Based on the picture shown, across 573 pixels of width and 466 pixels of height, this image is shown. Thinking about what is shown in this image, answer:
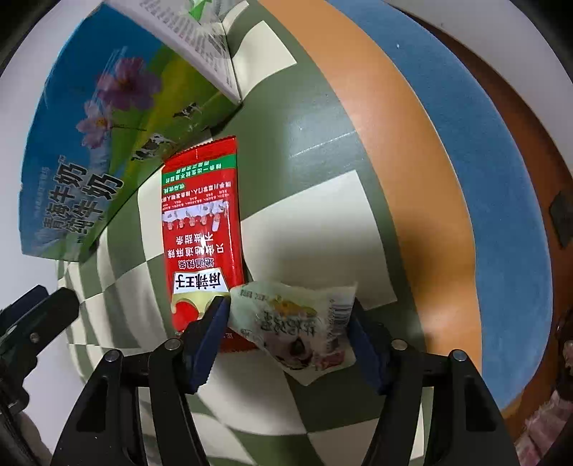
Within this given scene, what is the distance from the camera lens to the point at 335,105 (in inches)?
3.87

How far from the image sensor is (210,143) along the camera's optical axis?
0.12m

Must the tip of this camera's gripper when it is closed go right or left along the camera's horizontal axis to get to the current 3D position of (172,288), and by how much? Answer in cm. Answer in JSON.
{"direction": "left", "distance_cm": 7.2}

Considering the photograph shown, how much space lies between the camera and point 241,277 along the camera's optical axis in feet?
0.38

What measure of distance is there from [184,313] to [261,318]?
2.32 inches

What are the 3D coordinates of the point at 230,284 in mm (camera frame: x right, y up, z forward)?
(-30, -23, 116)

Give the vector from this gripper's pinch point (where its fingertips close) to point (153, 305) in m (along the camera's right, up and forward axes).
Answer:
(-0.109, -0.015, 0.024)

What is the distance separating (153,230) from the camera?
0.15 metres

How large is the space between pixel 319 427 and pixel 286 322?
0.287 feet

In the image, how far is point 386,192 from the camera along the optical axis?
0.301ft

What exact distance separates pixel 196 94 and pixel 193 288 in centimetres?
10.9

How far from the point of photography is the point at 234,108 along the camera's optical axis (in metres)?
0.11

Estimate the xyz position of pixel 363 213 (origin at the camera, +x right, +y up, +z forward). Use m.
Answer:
(0.036, 0.013, 0.096)

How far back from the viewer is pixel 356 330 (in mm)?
83

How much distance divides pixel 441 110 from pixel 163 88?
0.463 ft

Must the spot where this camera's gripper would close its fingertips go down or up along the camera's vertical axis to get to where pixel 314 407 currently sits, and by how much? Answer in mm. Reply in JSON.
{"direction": "down", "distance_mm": 62}

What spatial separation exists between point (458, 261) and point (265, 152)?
0.372 feet

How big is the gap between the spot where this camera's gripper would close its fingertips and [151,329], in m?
0.13

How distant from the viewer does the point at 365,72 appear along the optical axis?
0.09m

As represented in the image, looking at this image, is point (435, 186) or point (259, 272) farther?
point (259, 272)

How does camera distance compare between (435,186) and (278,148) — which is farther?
(278,148)

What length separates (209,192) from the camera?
4.77 inches

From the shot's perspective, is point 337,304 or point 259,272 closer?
point 337,304

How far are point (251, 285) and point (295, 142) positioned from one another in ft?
0.25

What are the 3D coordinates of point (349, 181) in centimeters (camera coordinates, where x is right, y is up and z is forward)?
(3.1, 2.9, 9.9)
